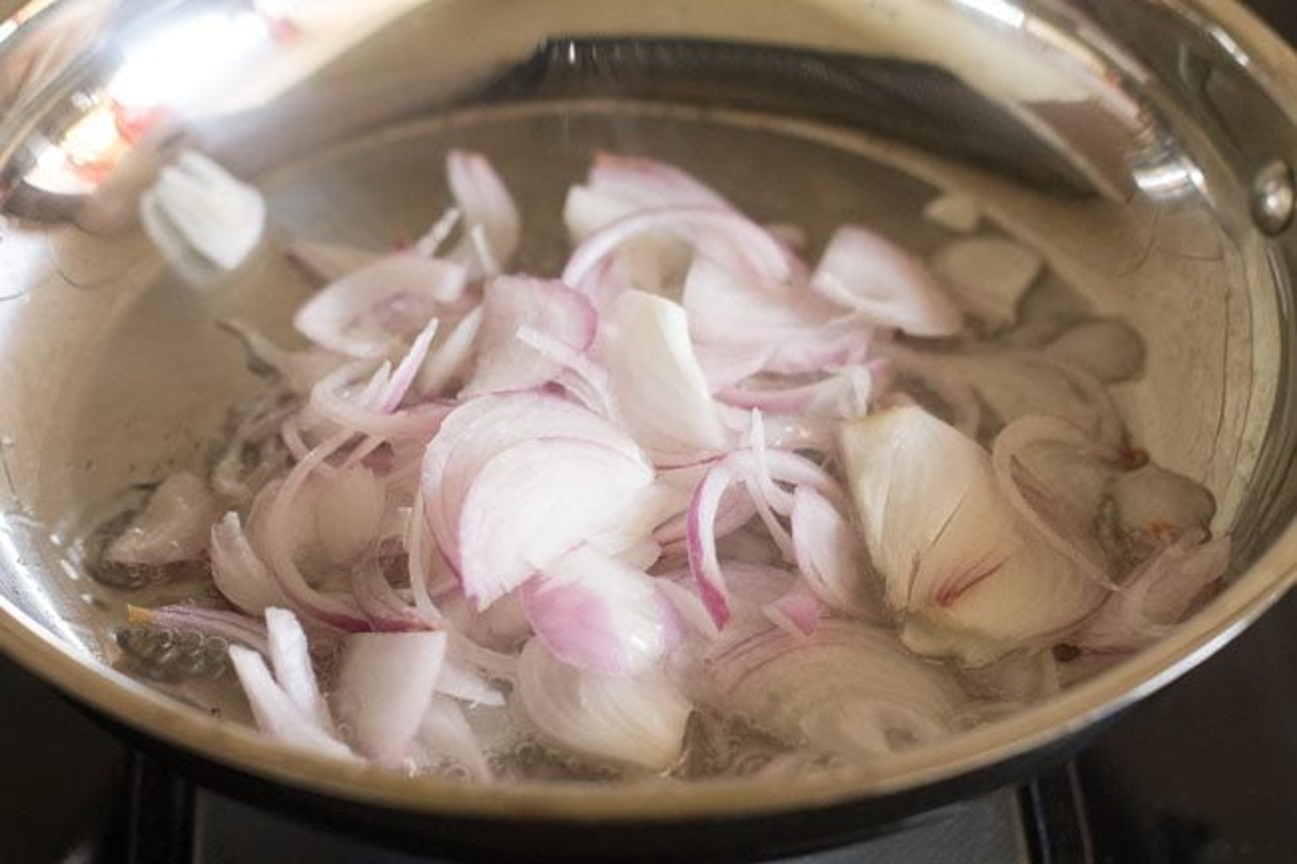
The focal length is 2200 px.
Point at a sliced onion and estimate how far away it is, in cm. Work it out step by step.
Location: (954, 543)
Opposite edges: (857, 422), (1036, 645)
Size in the image = √((1036 - 857)² + (645 - 422)²) = 286 px
Actual size ≈ 4.6 cm
Distance = focal length × actual size / size in the image = 2200 × 4.6 / 286 = 35.4 cm
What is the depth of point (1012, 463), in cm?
37.1
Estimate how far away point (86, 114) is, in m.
0.414
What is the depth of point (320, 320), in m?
0.407
